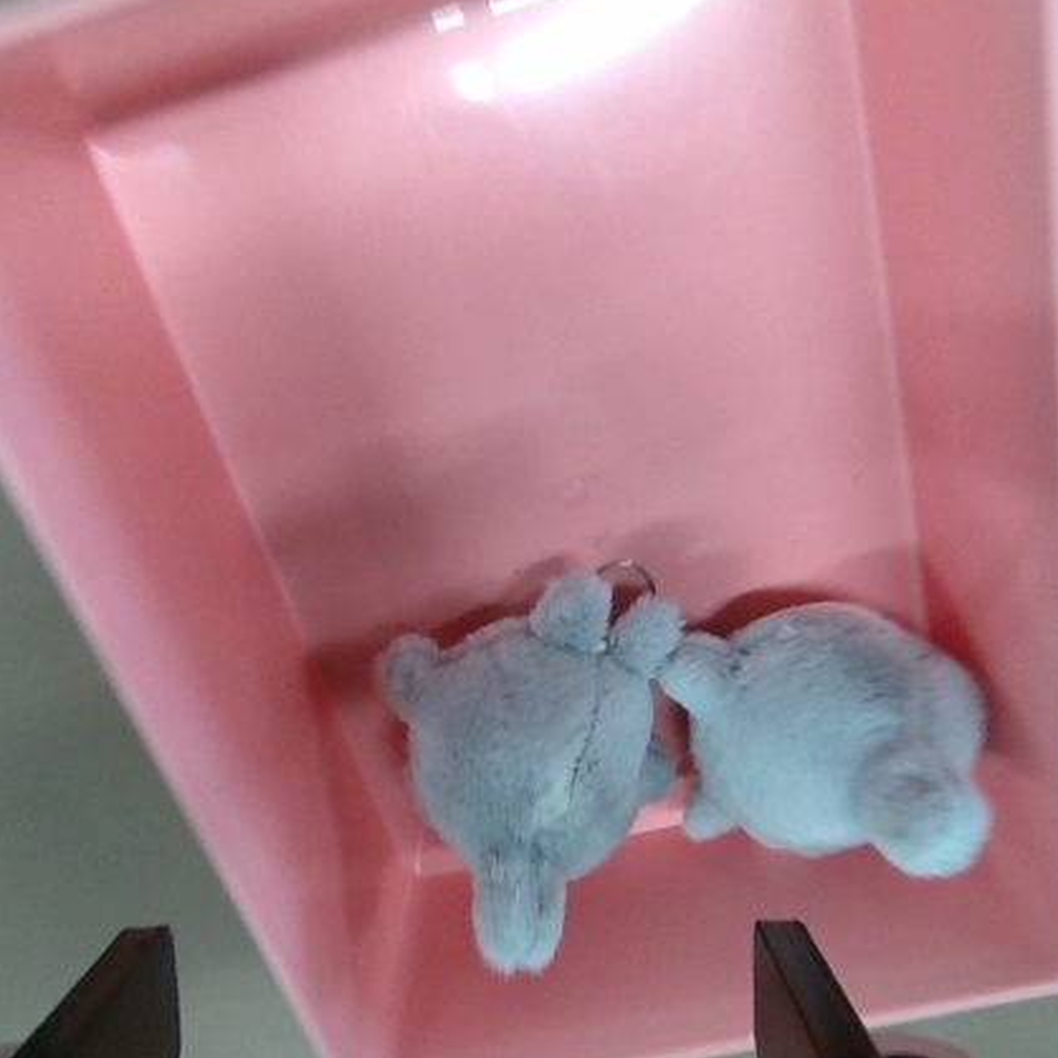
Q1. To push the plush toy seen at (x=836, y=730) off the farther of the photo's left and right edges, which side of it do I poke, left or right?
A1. right

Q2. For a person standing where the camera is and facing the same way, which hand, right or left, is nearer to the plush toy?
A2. right

